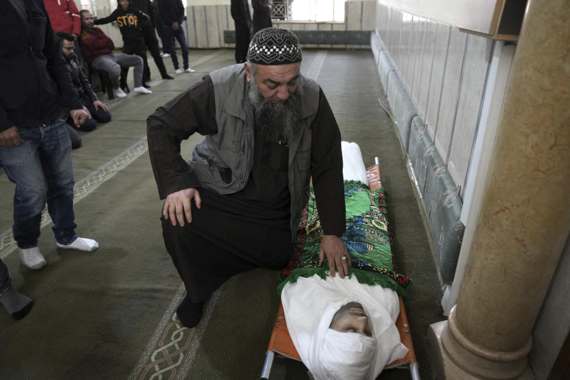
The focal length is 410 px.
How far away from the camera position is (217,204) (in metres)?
1.91

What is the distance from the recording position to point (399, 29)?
493 centimetres

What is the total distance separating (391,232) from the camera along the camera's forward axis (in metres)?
2.33

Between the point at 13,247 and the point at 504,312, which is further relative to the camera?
the point at 13,247

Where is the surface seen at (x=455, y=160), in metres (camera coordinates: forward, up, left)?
(2.11, 0.15, -0.88)

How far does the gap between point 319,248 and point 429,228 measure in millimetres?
818

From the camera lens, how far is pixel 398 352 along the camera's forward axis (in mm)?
1519

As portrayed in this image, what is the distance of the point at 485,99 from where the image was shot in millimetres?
1625

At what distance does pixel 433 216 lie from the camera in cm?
221

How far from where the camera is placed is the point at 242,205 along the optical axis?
194cm

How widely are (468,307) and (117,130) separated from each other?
14.1 ft

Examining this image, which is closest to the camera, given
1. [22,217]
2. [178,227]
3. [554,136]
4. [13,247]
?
[554,136]

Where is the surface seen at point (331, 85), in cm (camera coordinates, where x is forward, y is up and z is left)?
(648, 167, -73)

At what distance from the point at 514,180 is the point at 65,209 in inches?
87.0

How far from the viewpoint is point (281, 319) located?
1.70 metres

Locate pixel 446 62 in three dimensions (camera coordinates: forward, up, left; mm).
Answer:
(2477, 776, -982)

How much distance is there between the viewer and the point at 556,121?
1041mm

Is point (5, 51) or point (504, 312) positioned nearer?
point (504, 312)

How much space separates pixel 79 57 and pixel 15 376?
16.7ft

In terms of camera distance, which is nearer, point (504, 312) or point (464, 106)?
point (504, 312)

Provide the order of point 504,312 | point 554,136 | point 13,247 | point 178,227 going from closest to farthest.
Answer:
point 554,136 < point 504,312 < point 178,227 < point 13,247

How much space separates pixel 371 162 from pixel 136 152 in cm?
228

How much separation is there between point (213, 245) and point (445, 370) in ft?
3.51
